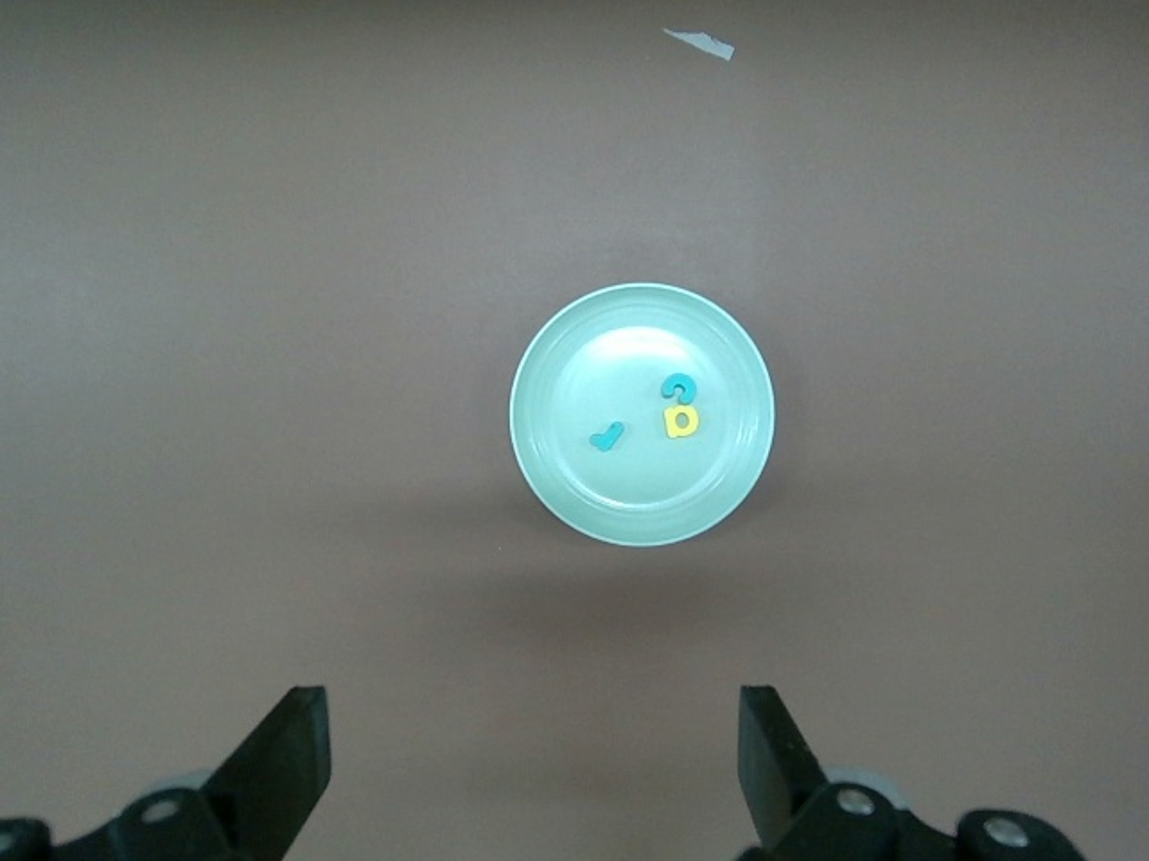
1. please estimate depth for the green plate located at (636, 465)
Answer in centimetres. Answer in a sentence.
From the lens, the green plate located at (636, 465) is about 54.1 cm away.
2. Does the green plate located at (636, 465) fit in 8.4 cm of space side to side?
No.
